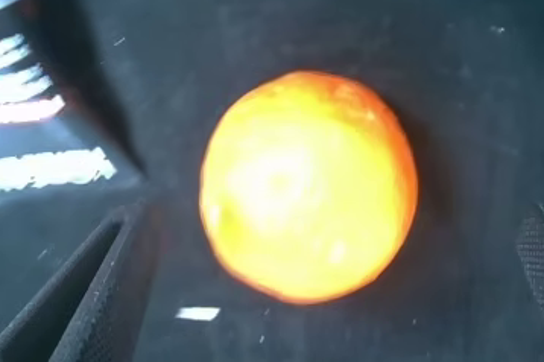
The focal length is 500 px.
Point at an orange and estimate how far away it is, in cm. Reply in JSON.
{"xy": [309, 192], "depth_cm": 13.7}
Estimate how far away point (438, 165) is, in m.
0.200
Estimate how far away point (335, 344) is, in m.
0.253
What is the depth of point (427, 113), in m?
0.190
